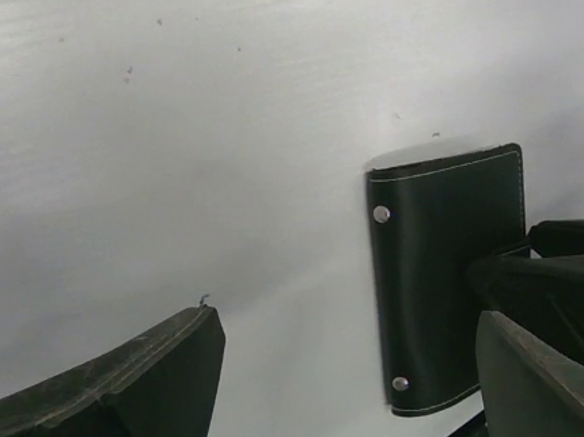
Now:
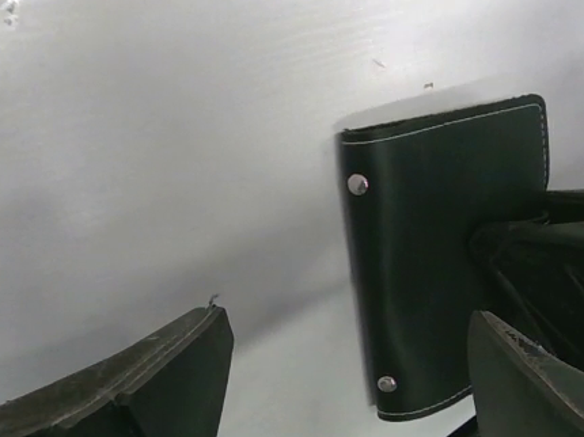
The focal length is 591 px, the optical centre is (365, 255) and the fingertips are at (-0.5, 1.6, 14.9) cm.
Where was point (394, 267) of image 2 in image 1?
[407, 283]
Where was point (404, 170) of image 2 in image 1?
[420, 204]
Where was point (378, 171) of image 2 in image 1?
[400, 204]
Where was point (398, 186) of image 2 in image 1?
[415, 217]
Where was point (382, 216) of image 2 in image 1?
[402, 241]
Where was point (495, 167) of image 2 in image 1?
[486, 204]
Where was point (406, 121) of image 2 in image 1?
[422, 163]
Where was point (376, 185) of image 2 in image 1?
[398, 215]
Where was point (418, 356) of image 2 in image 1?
[429, 359]
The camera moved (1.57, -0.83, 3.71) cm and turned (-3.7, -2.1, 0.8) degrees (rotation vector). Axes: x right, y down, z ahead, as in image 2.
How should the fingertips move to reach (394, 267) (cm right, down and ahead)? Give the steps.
In image 1: (407, 283)
Lens distortion: small
Corrected for the turn = (407, 283) rotated by (3.7, 2.1, -0.8) degrees = (429, 244)
Shift in x = 429 − 394 = 35 px
Pixels from centre = 429 − 365 = 64 px
Depth = (focal length × move right − pixels from centre × move ahead) ÷ shift = (591 × 1.57 − 64 × 3.71) ÷ 35 = (927.87 − 237.44) ÷ 35 = 690.43 ÷ 35 = 19.7 cm
Right of the camera = (x − centre x) × depth ÷ focal length = (394 − 365) × 19.7 ÷ 591 = 1.0 cm
Down from the camera = (y − centre y) × depth ÷ focal length = (267 − 255) × 19.7 ÷ 591 = 0.4 cm
Offset = (right, down, depth) − fingertips = (1.0, 0.4, 19.7) − (-0.5, 1.6, 14.9) = (1.5, -1.2, 4.8) cm
Would closing now pinch that exact spot? no
